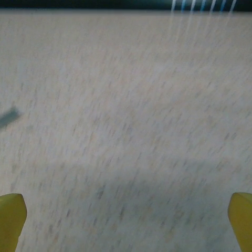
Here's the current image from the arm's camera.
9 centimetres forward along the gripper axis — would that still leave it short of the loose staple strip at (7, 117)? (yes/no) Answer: Yes.
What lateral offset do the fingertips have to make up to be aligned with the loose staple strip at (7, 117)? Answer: Left: 12.6 centimetres.
